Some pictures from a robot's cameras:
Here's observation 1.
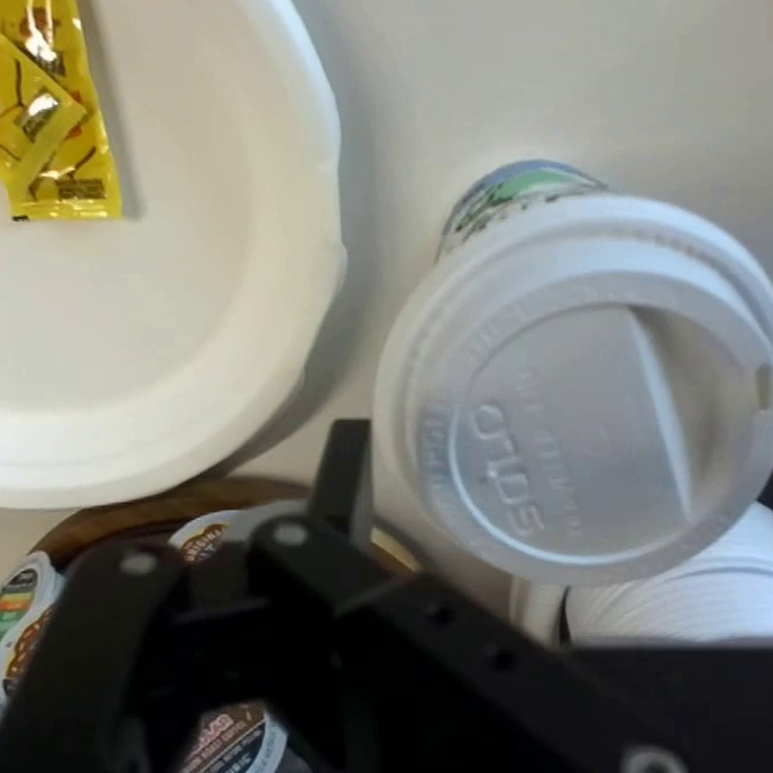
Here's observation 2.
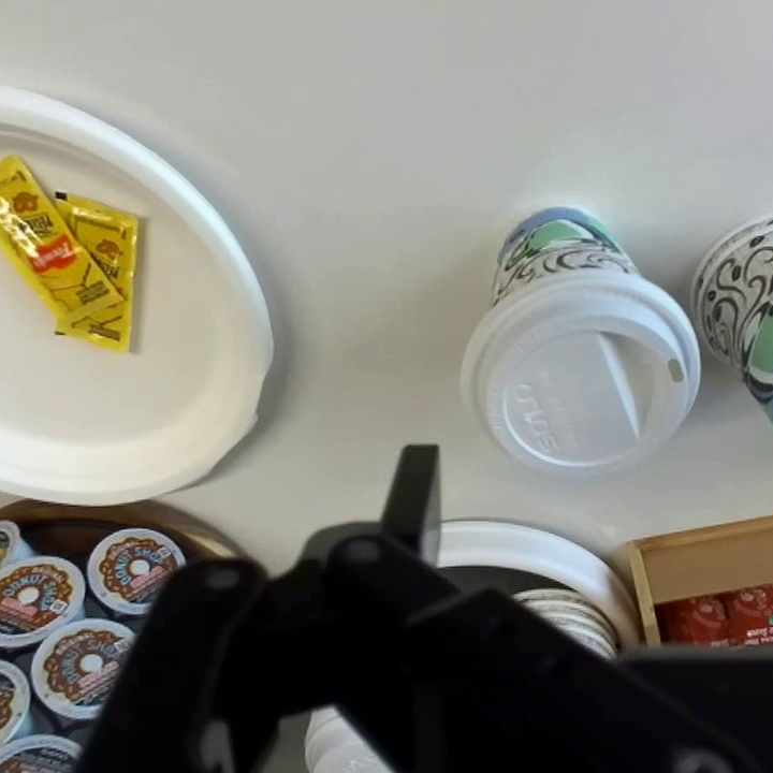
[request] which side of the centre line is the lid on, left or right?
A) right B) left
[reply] A) right
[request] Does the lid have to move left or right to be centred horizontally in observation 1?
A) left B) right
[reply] A) left
